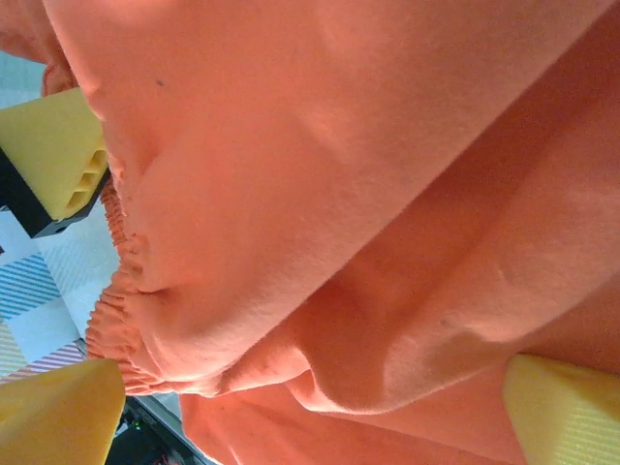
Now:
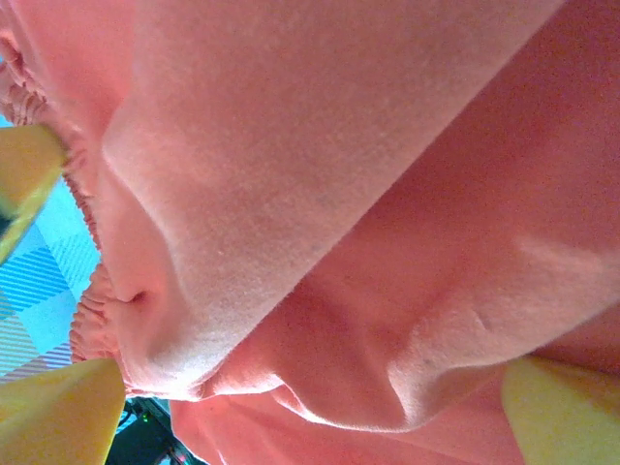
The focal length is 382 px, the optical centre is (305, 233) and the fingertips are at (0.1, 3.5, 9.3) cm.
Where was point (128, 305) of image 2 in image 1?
[151, 297]
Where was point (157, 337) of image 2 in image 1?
[198, 320]
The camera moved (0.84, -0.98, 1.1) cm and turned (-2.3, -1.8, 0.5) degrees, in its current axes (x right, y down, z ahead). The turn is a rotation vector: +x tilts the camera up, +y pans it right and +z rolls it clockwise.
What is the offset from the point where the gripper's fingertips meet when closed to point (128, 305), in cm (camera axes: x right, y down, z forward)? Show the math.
Match in image 1: (151, 297)
Lens distortion: small
With the camera's turn undone = (151, 297) rotated by (2.3, 1.8, -0.5) degrees = (166, 282)
Disparity in x = 166 − 128 = 38 px
Pixels from centre = 166 − 305 = -139 px
Depth = (focal length × move right − pixels from centre × move ahead) ÷ disparity = (382 × 0.84 − (-139) × 1.1) ÷ 38 = (320.88 − (-152.9)) ÷ 38 = 473.78 ÷ 38 = 12.5 cm
Right of the camera = (x − centre x) × depth ÷ focal length = (128 − 305) × 12.5 ÷ 382 = -5.8 cm
Down from the camera = (y − centre y) × depth ÷ focal length = (305 − 233) × 12.5 ÷ 382 = 2.4 cm
From the fingertips = (right, down, depth) − fingertips = (-5.8, 2.4, 12.5) − (0.1, 3.5, 9.3) = (-5.9, -1.1, 3.2) cm
Is that point where the fingertips would close? no
